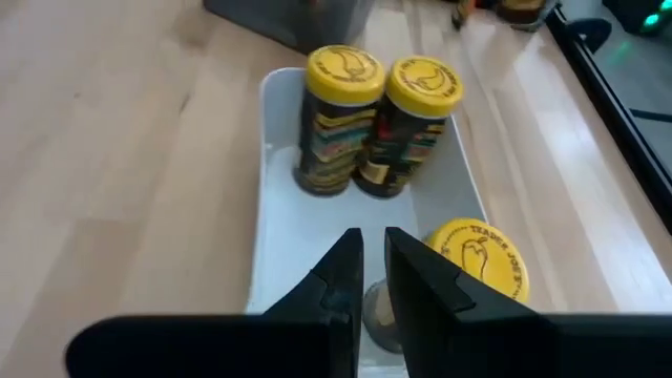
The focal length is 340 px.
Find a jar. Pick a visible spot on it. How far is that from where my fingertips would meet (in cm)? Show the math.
Where the fingertips would meet: pixel (368, 246), depth ≈ 10.9 cm
Jar: pixel (343, 71), depth ≈ 20.2 cm
Forward = object depth − fingertip depth = 20.2 − 10.9 = 9.3 cm
Right of the fingertips ≈ -0.5 cm
Down from the fingertips ≈ -8.7 cm
Distance = √(forward² + right² + down²) = √(9.3² + (-0.5)² + (-8.7)²) = 12.7 cm
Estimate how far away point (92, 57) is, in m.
0.329
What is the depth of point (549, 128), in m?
0.398
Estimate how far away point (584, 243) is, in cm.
31.4
